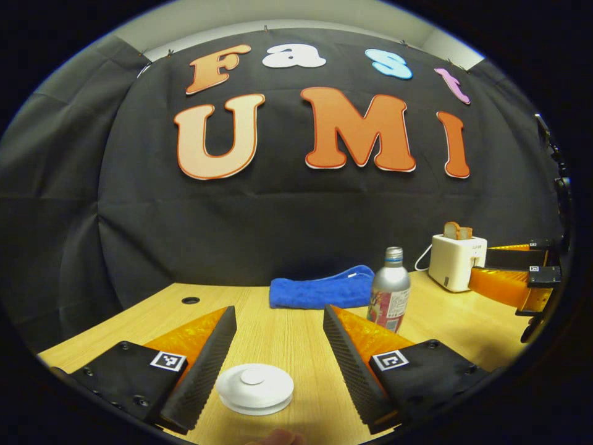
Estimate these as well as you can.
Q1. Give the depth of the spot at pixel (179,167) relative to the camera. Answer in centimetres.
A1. 53.7cm

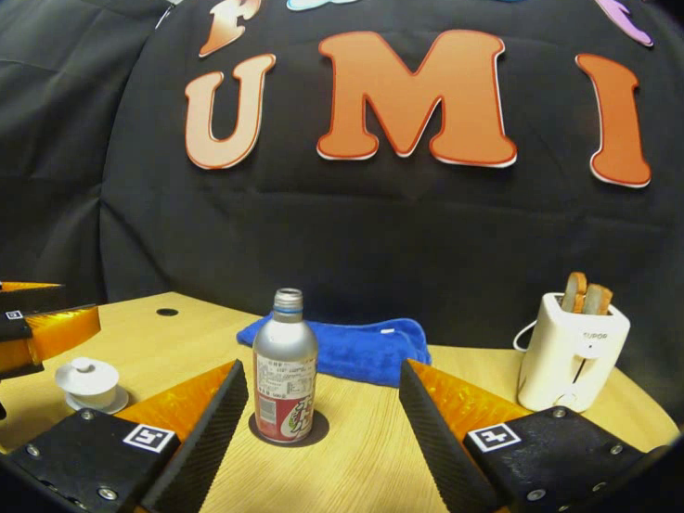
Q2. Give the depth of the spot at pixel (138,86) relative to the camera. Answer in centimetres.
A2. 69.6cm

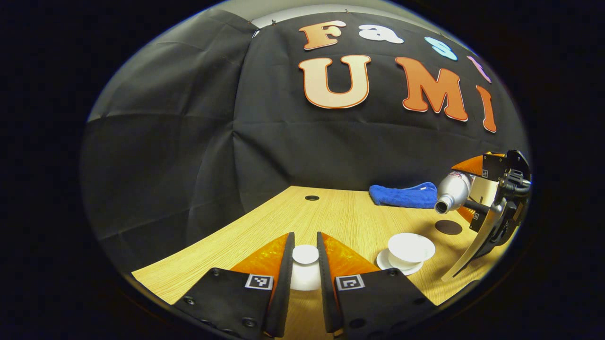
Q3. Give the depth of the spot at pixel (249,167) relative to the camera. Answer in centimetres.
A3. 67.7cm

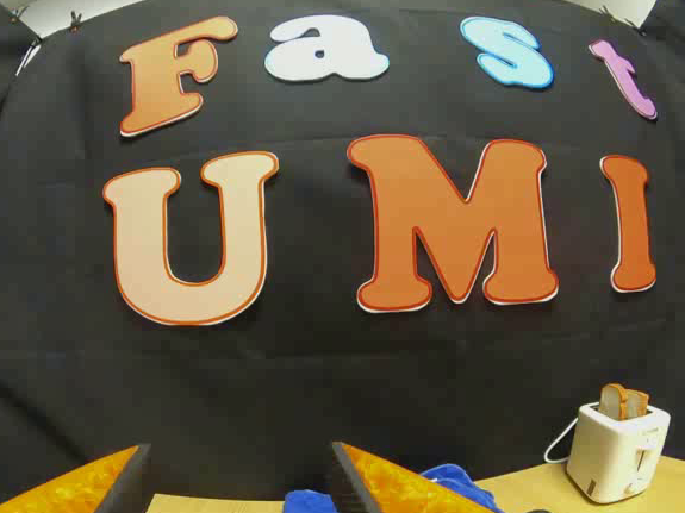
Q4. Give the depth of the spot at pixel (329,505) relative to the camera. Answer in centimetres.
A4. 51.0cm

